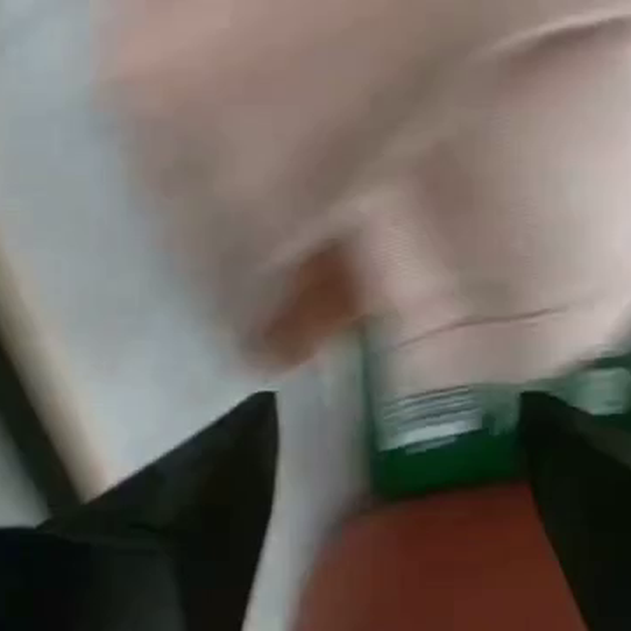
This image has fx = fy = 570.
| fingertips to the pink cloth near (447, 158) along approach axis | 2.2 inches |
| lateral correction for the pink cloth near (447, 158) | 0.6 inches right |
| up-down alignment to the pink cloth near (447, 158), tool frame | 1.7 inches up |
